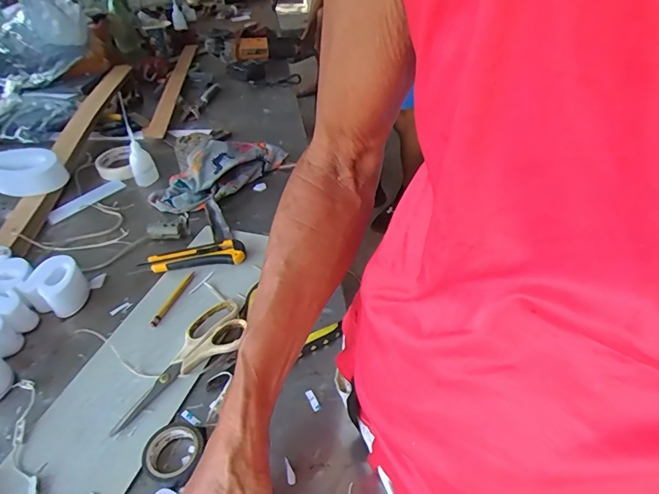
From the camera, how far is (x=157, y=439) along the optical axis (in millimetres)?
437

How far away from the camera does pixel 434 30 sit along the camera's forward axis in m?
0.217

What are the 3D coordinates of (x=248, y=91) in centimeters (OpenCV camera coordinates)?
(-21.3, -41.3, 116.9)

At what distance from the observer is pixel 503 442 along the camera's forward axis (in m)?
0.231

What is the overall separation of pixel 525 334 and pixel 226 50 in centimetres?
129.3

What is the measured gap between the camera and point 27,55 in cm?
114.4

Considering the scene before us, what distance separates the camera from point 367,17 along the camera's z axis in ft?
0.867

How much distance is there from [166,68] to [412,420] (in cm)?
128.8

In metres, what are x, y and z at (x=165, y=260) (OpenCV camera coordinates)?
(-0.234, 0.019, 0.634)

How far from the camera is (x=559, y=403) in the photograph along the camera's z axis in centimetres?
21.7

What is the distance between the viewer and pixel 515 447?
0.746 ft

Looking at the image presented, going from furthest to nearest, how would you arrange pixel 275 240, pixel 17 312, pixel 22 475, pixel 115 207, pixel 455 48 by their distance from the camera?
pixel 115 207 → pixel 17 312 → pixel 22 475 → pixel 275 240 → pixel 455 48

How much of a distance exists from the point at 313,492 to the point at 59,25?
122.4cm

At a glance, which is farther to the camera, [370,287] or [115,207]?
[115,207]

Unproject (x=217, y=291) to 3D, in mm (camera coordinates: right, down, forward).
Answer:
(-152, 61, 600)

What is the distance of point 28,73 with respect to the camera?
1.185 metres

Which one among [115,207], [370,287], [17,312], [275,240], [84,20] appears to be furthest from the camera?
[84,20]

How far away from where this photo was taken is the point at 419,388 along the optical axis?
261 millimetres

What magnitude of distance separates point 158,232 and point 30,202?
0.263 metres

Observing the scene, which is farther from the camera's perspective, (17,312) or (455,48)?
(17,312)

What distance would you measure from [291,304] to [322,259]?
0.047 m

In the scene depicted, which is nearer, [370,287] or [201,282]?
[370,287]

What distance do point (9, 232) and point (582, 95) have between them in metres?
0.788
